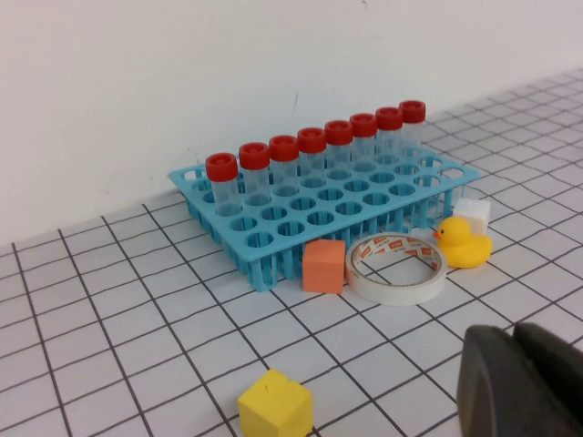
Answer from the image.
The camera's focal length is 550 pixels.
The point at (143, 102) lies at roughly 24.5 in from the camera.
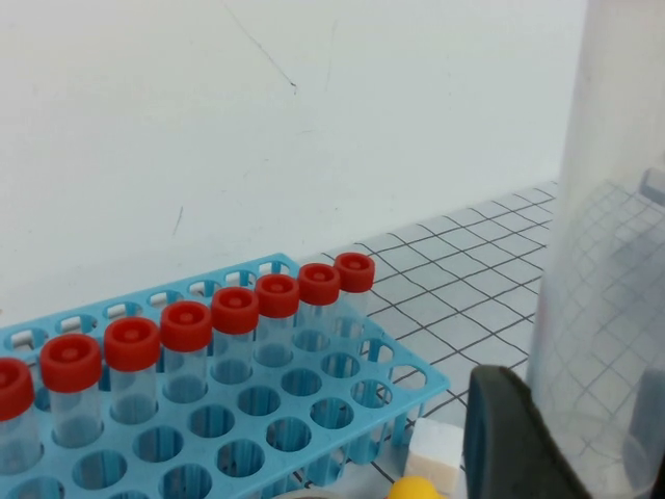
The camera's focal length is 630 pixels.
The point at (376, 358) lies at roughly 18.1 in from the camera.
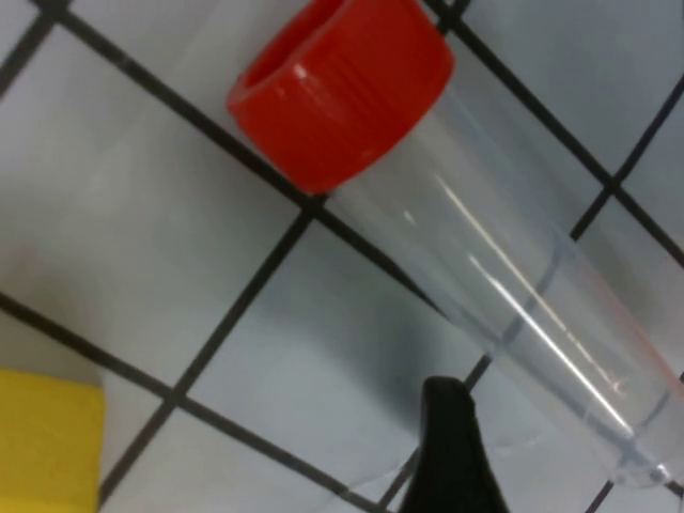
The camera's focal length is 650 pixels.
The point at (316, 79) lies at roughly 3.5 in from the camera.
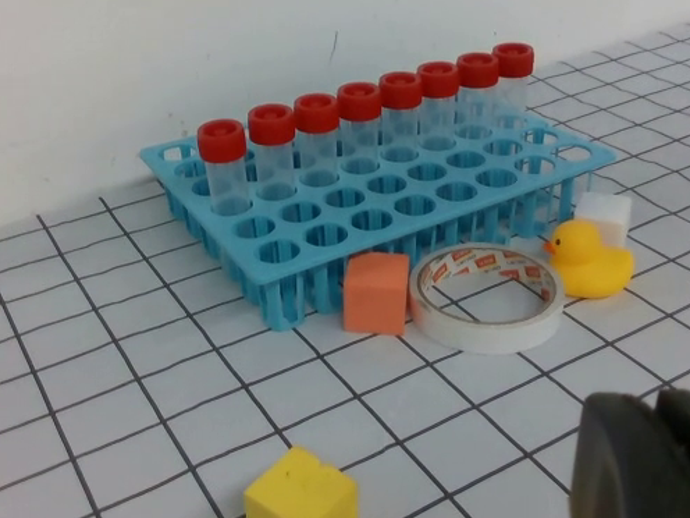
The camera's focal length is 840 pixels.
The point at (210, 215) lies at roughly 21.1 in from the camera.
